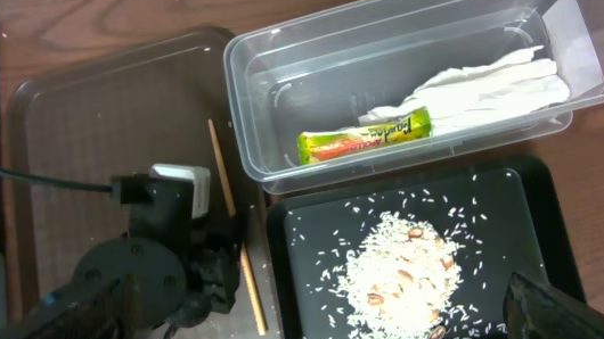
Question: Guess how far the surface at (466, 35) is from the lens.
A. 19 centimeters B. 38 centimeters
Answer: B.

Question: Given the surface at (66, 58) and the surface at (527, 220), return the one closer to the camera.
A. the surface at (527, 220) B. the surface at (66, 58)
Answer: A.

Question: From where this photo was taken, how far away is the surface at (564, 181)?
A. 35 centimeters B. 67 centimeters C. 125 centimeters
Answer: A.

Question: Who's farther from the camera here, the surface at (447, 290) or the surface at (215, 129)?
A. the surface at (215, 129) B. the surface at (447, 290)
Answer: A.

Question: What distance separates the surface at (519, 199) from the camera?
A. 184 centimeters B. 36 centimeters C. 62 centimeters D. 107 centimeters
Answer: B.

